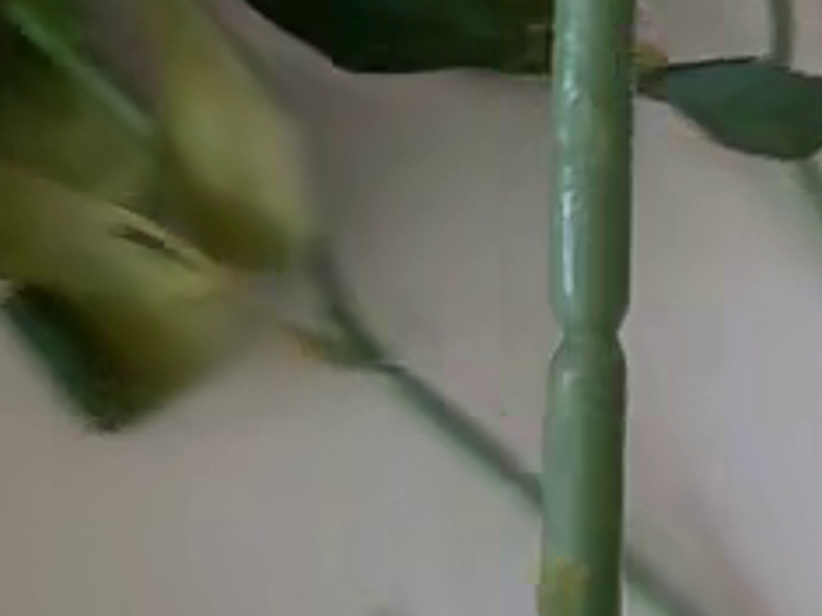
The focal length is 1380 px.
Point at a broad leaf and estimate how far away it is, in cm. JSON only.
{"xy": [739, 106], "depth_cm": 24.5}
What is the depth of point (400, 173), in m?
0.258
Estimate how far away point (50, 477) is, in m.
0.234
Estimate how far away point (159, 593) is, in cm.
23.4
